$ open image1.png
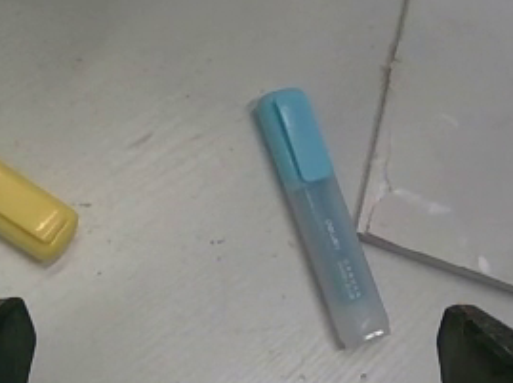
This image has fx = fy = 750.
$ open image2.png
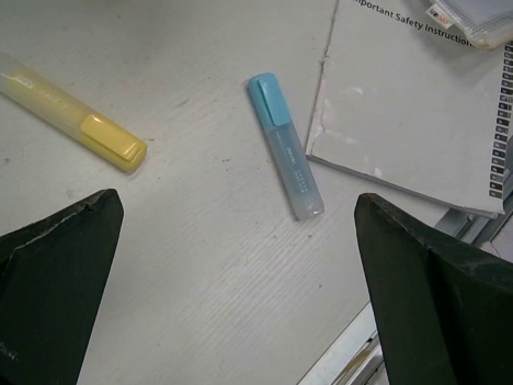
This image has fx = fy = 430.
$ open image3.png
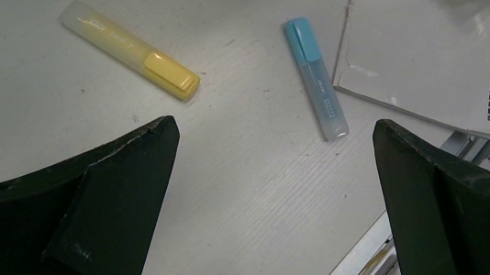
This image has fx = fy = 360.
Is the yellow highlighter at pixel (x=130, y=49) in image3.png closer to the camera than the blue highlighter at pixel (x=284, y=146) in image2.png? yes
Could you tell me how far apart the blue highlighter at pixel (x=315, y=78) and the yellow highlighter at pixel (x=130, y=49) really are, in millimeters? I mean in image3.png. 157 mm
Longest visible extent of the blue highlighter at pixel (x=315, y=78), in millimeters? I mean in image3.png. 117 mm
